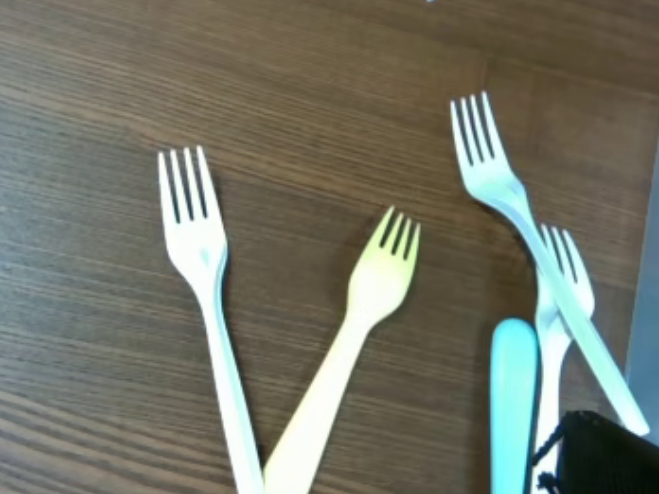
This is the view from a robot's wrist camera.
the spot at (190, 313) depth (centimetres): 26.8
range to the spot at (292, 99) (centimetres): 29.8
the spot at (317, 479) camera depth (centimetres): 26.6
range to the spot at (391, 436) (centimetres): 27.7
the spot at (313, 150) depth (centimetres): 29.5
true distance the spot at (19, 377) to the spot at (317, 479) (centimetres): 13.3
